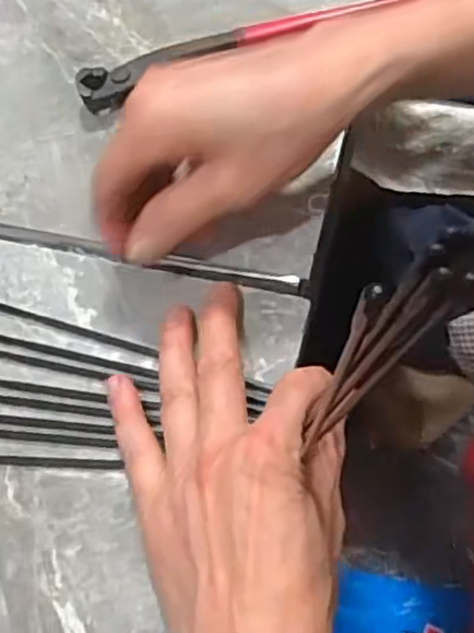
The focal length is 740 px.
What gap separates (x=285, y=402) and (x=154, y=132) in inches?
4.83

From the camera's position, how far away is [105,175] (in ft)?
1.030

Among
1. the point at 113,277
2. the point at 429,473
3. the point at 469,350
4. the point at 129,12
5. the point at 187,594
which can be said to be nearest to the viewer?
the point at 187,594

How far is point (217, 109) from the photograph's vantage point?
0.288 metres

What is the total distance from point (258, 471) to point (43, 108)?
0.258 meters

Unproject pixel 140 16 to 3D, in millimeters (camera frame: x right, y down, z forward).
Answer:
(-59, -183, 441)

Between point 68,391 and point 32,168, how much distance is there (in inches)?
5.14

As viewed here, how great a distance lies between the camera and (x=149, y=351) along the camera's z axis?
0.364 meters

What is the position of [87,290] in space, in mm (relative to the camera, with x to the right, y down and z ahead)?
(-75, -15, 382)

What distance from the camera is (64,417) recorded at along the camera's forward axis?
360 mm

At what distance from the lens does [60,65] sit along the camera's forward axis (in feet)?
1.429

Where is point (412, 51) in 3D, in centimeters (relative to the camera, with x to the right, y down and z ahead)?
(7.3, -11.1, 29.4)

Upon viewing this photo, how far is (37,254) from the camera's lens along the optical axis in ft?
1.295

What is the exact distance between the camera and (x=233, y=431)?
0.304 meters

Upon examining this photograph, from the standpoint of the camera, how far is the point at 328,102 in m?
0.292

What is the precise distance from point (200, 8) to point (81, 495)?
0.288m

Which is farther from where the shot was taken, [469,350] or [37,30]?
[469,350]

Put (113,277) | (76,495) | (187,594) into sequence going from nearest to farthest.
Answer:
(187,594)
(76,495)
(113,277)

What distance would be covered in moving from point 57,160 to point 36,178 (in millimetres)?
15

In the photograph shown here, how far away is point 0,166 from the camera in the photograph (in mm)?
415

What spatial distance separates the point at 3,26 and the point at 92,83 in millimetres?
91

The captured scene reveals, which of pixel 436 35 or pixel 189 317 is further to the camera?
pixel 189 317

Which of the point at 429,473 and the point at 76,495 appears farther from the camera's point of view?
the point at 429,473
